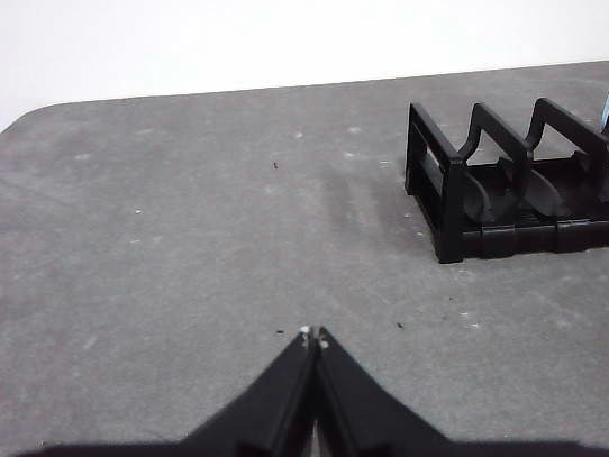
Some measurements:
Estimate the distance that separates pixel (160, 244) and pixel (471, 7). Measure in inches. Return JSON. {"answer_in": 22.9}
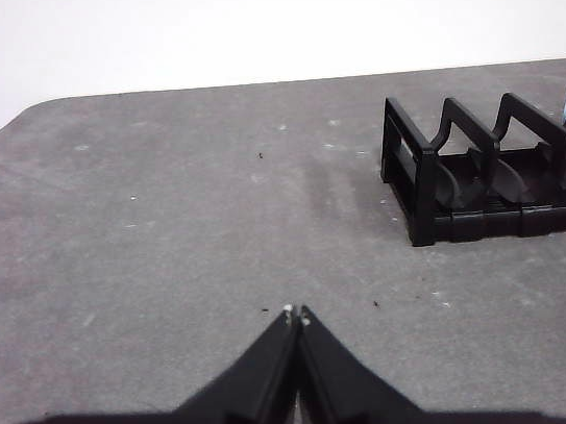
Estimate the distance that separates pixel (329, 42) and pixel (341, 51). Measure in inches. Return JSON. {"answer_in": 0.9}
